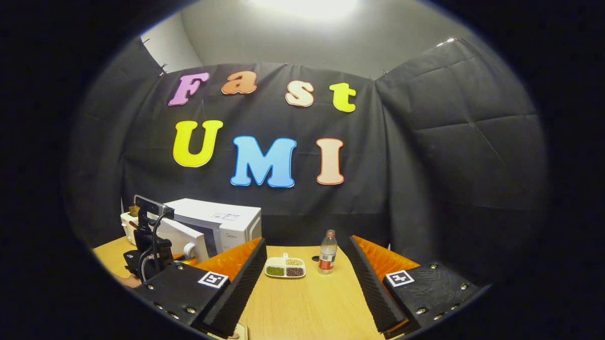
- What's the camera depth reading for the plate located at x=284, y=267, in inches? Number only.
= 20.3
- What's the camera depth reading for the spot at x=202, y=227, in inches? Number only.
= 16.2
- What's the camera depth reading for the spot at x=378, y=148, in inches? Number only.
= 35.1
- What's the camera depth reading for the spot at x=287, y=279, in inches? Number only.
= 17.7
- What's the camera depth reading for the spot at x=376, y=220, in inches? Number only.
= 33.9
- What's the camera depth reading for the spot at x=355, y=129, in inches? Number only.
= 37.0
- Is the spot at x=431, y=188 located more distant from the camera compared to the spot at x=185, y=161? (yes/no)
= No
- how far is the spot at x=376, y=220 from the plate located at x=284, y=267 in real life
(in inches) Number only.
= 25.0
